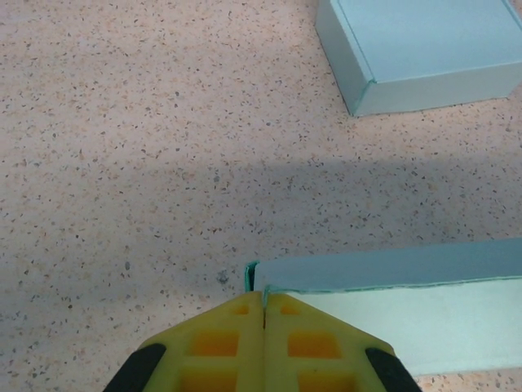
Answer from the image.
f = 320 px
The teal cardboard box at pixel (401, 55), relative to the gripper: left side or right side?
right
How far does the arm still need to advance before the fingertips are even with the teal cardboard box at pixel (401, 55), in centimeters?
19.3
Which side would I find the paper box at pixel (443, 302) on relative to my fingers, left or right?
right
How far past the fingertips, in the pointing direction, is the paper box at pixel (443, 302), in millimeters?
12
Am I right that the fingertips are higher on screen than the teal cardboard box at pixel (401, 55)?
no
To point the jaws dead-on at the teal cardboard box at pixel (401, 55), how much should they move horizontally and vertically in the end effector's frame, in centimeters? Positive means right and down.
10.1, -5.9
